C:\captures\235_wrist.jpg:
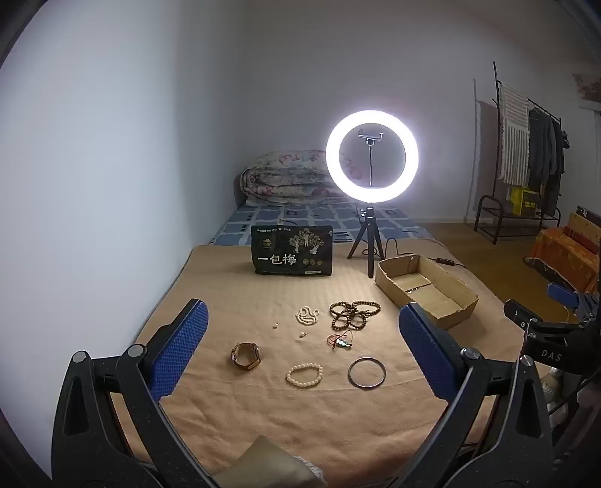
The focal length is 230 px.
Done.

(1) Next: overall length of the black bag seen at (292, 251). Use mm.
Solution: 235
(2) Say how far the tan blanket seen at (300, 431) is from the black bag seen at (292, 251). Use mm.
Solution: 477
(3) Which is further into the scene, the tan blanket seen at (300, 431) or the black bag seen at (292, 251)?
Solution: black bag
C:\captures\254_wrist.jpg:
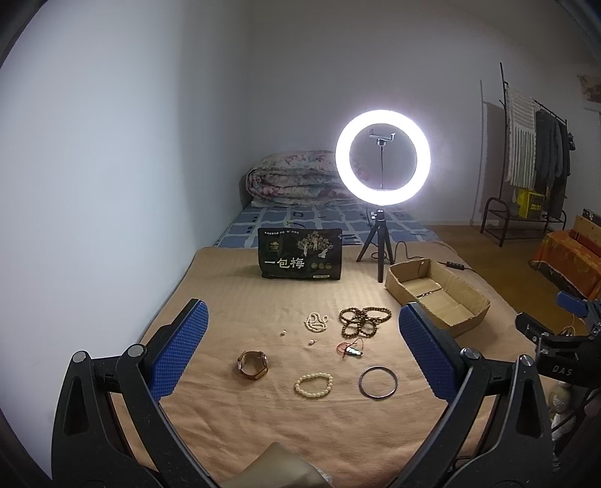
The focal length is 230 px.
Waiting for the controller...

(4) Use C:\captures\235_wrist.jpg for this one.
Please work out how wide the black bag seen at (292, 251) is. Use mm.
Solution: 145
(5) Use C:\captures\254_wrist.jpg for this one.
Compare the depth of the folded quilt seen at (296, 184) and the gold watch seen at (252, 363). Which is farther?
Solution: folded quilt
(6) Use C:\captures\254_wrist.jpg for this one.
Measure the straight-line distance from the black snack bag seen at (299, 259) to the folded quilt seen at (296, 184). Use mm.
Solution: 804
